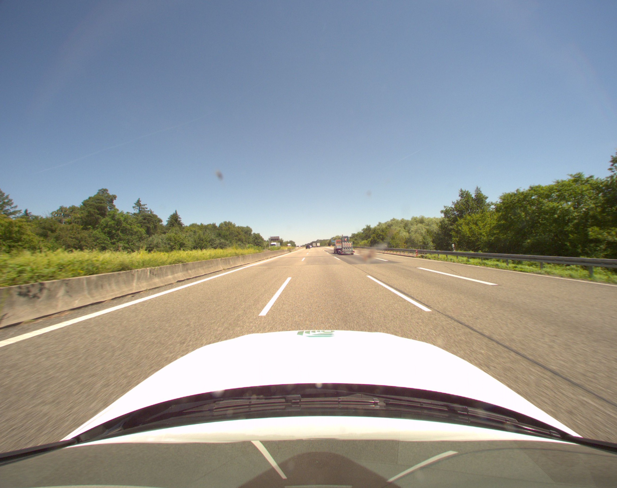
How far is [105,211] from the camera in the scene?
62.6 m

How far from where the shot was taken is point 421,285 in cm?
846

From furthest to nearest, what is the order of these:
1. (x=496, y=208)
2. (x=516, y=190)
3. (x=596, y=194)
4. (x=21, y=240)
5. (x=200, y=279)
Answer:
1. (x=21, y=240)
2. (x=496, y=208)
3. (x=516, y=190)
4. (x=596, y=194)
5. (x=200, y=279)

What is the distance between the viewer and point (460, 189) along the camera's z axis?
2749 centimetres

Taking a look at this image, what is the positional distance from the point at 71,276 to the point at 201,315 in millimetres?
3971

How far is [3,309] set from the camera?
451 cm

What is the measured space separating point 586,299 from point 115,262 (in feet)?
44.9

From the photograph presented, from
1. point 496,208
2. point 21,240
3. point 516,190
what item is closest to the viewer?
point 516,190

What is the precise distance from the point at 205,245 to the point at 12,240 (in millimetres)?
50549

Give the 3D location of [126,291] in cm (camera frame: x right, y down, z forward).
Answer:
(-602, 157, 749)

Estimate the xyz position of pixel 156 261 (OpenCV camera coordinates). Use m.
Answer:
(-6.37, 0.76, 9.44)

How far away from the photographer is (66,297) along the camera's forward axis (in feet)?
18.9

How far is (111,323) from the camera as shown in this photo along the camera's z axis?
15.5 ft

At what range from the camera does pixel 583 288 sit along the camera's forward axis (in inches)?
285

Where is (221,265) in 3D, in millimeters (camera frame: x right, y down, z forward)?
(-6090, 1489, 15419)

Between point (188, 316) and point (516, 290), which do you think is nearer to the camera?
point (188, 316)

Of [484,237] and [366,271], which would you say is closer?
[366,271]

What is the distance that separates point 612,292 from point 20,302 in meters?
15.0

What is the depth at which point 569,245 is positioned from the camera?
13.0m

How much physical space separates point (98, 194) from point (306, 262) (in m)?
74.9

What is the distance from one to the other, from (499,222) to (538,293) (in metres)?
15.8

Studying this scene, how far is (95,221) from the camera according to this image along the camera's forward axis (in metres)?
65.1

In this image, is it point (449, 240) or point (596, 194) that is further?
point (449, 240)
